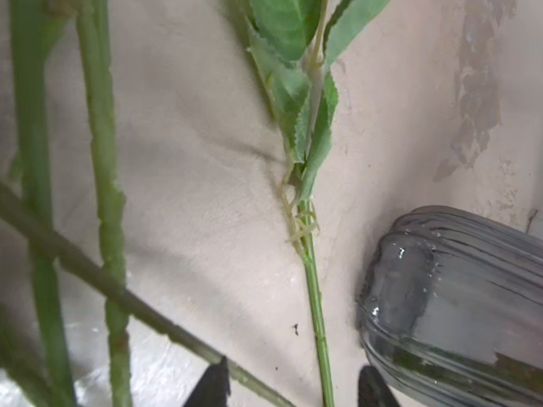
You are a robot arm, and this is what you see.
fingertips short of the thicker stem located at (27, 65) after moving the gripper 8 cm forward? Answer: no
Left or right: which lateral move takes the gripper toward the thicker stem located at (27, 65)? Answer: left
